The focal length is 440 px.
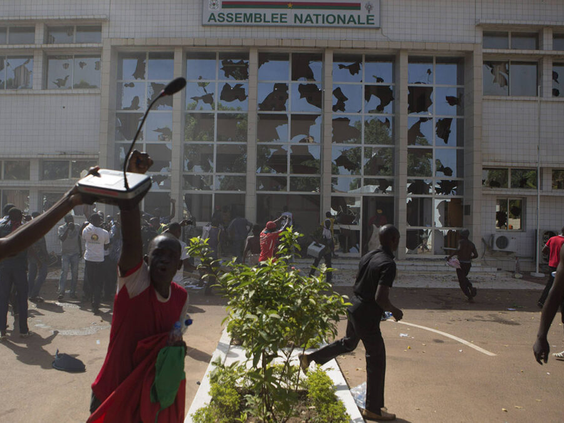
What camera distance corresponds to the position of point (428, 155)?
1685 centimetres

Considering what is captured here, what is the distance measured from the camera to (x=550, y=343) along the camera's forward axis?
740cm

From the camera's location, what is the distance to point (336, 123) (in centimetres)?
1649

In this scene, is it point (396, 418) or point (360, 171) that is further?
point (360, 171)

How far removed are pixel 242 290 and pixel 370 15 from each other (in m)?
14.7

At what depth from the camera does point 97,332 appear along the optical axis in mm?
6991

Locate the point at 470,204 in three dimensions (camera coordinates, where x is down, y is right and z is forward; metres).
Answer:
(-0.25, 6.70, 16.19)

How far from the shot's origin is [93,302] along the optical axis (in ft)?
27.9

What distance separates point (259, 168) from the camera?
1625 centimetres

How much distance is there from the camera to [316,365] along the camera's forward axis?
4.68 metres

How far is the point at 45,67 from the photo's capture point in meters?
15.7

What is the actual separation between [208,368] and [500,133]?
14857 mm

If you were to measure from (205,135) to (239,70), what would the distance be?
2.75m

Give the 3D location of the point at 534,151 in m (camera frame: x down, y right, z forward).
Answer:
(-2.15, 8.97, 16.39)

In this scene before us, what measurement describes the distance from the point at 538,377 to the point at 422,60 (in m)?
13.6

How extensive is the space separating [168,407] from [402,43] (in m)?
15.7

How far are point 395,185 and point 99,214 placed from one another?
10911 millimetres

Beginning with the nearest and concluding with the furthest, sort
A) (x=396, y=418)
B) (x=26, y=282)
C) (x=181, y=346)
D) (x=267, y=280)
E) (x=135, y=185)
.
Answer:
(x=135, y=185)
(x=181, y=346)
(x=267, y=280)
(x=396, y=418)
(x=26, y=282)

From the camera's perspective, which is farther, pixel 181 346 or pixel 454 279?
pixel 454 279

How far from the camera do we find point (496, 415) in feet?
15.1

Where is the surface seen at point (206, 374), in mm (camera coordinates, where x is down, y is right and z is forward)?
(1790, -834, 4772)

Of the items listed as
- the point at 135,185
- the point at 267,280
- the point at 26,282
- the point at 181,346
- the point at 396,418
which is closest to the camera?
the point at 135,185
